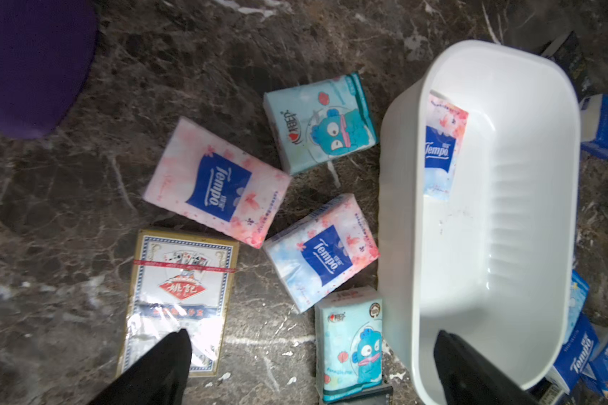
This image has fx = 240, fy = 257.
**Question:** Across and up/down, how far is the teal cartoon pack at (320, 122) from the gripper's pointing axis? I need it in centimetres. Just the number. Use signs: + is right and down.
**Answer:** [0.2, -6.3]

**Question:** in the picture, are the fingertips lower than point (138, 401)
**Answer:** no

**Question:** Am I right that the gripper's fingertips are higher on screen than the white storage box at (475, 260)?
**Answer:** no

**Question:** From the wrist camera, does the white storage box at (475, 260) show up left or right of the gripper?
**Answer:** right

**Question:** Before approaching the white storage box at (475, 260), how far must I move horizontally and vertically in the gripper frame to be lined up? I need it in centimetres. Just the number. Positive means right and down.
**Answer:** [16.7, 7.2]

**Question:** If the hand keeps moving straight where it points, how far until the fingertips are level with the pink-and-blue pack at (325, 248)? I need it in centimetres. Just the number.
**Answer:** 7.9

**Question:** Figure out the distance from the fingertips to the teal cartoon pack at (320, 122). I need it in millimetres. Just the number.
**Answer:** 127

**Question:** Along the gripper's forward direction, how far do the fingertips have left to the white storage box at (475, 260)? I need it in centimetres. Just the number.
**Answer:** 14.2

